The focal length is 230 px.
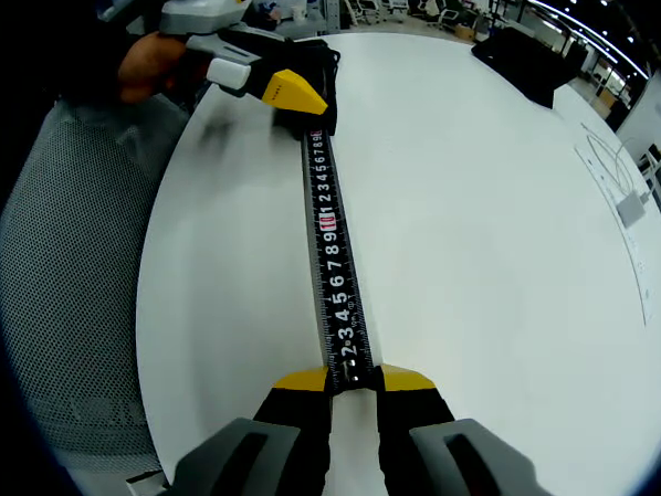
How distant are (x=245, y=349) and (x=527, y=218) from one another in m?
0.243

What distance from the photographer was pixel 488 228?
15.0 centimetres

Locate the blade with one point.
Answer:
(331, 251)

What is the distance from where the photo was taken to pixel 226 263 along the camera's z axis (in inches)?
6.20

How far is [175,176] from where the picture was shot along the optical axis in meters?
0.209

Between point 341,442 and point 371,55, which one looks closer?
point 341,442

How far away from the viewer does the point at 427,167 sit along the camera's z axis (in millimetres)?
177

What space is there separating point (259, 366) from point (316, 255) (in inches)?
3.06

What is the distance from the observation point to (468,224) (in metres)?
0.152

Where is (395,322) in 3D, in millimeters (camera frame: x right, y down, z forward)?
(38, 44, 131)

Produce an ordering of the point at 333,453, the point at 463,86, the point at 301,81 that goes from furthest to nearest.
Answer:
the point at 463,86
the point at 301,81
the point at 333,453

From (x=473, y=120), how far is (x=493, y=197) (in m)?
0.117

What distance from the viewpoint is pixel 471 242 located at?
0.146 m

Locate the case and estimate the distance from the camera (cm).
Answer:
[304,69], 14.7 cm

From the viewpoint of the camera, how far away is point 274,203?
174 mm

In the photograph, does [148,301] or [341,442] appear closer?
[341,442]

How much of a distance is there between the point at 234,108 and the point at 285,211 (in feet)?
0.655

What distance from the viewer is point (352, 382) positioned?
0.342ft

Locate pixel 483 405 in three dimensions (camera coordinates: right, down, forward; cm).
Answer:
(9.5, 10.0, 10.0)
